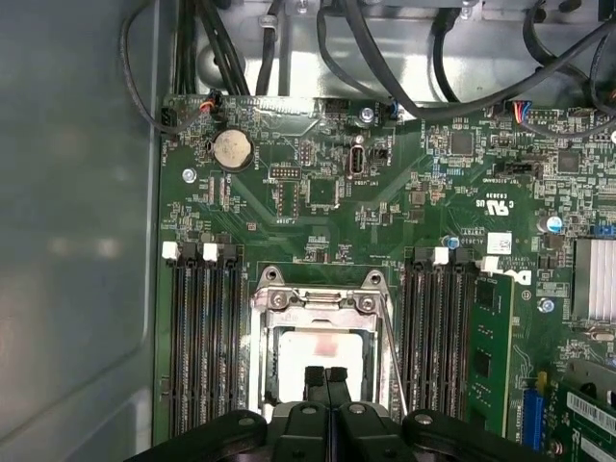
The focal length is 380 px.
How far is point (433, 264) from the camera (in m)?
0.19
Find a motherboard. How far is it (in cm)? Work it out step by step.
Position in the image: (323, 221)
Edges: (158, 269), (609, 277)
Size in pixels = sqrt((609 - 158)**2 + (277 - 269)**2) = 451 px
Real size ~ 23.6 cm
Distance = focal length * real size / size in pixels = 380 * 23.6 / 451 = 19.9 cm
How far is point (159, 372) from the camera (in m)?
0.21
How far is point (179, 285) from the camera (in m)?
0.20
